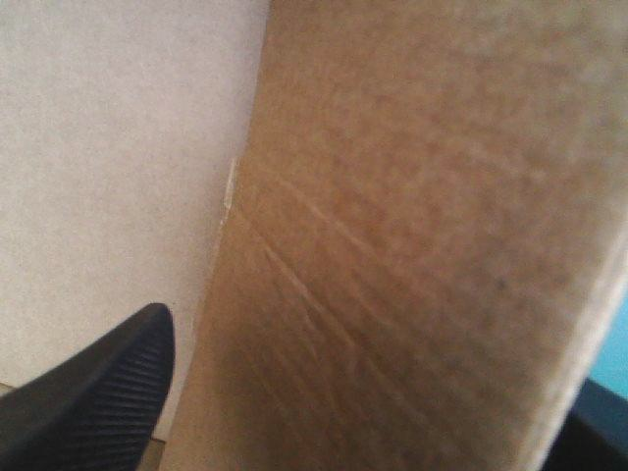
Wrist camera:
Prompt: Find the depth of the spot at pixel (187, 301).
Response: 176 mm, roughly.

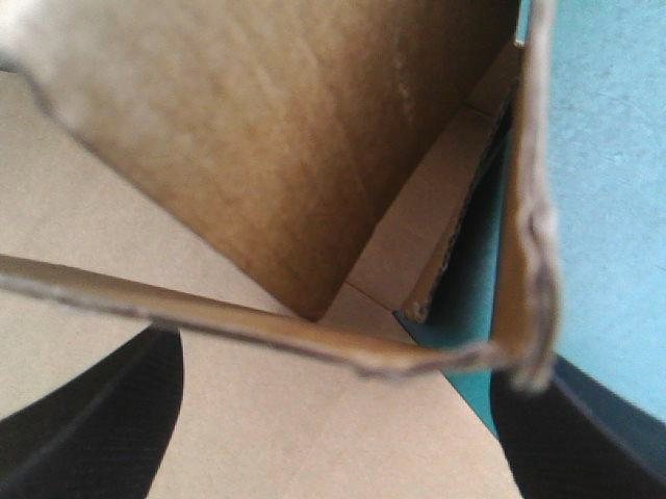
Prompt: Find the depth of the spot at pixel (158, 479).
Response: 251 mm, roughly.

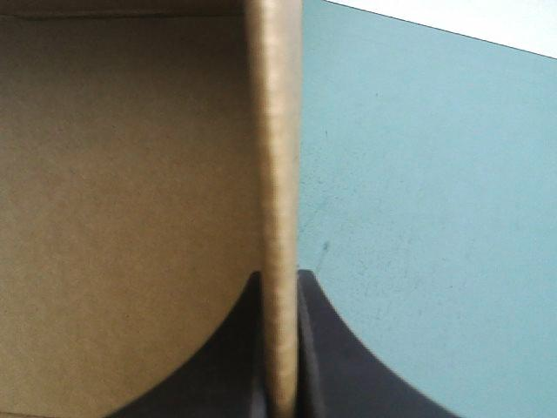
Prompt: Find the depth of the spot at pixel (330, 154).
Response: 512 mm, roughly.

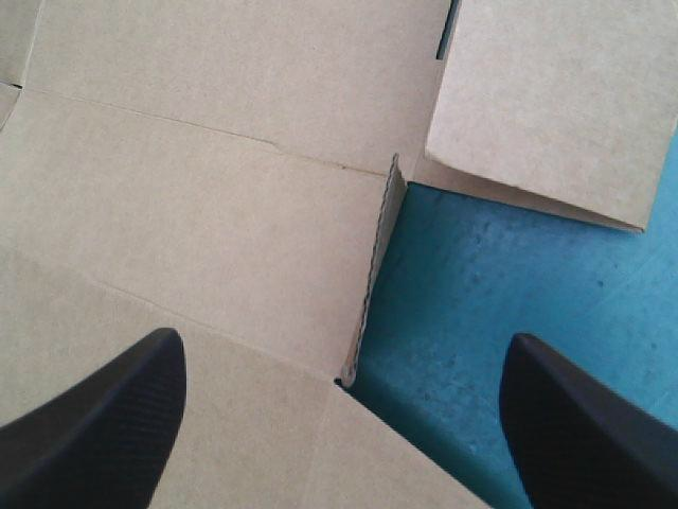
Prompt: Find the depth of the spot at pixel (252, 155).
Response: 291 mm, roughly.

